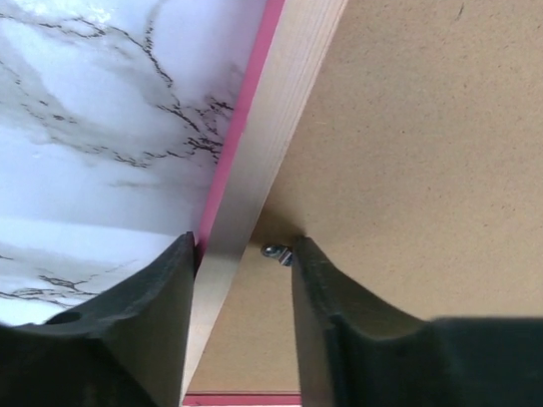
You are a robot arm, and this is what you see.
**How far would I have to move to get from the surface at (x=442, y=25) to the backing board at pixel (x=442, y=103) in a straight line? [mm]**
around 25 mm

**what is distance between the surface at (x=465, y=352) and the surface at (x=394, y=269)
[mm]**
around 149 mm

**Does the backing board at pixel (x=442, y=103) sit beyond the 180 mm mark from the camera? True or false?**
false

**Pick the farther one: the surface at (x=394, y=30) or the surface at (x=465, y=352).**
the surface at (x=394, y=30)

**Tell me if the surface at (x=442, y=25) is farther away than the surface at (x=478, y=297). True or false?**
false

**Quick one: depth of the surface at (x=395, y=294)? [mm]**
around 189 mm

